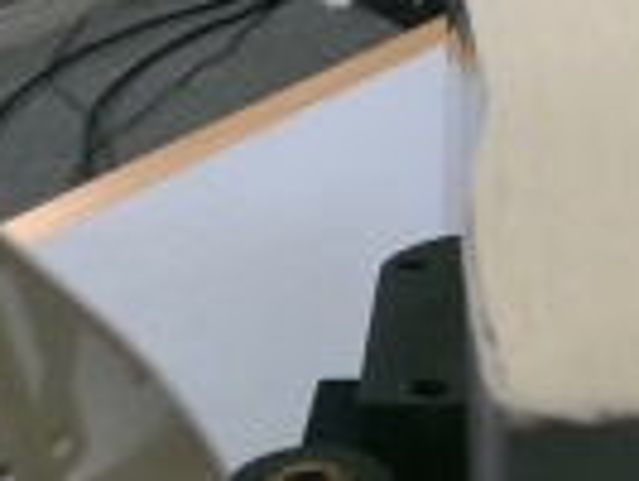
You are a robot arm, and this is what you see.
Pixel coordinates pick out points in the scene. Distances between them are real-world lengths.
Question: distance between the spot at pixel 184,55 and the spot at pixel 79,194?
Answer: 1.34 meters

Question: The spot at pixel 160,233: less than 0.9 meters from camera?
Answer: Yes

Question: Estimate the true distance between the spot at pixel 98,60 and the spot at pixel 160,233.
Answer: 1.41 meters

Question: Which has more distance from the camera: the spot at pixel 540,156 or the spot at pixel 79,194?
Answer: The spot at pixel 79,194

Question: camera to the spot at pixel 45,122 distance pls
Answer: 1.74 meters

